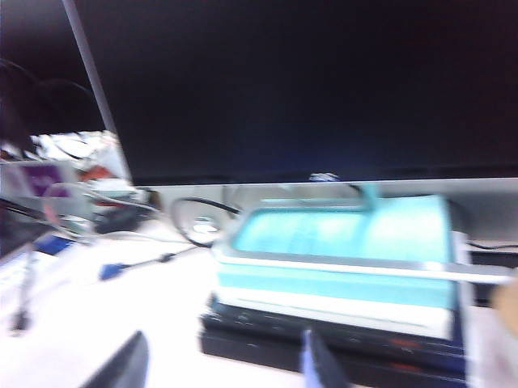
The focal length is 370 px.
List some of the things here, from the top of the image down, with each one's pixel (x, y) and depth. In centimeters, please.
black monitor: [193, 91]; 39.2 cm
black cable: [10, 205]; 84.8 cm
black cable: [175, 206]; 71.6 cm
clear teal plastic container: [269, 247]; 45.0 cm
black cable: [108, 272]; 62.0 cm
black box: [263, 350]; 40.3 cm
black box: [418, 351]; 34.3 cm

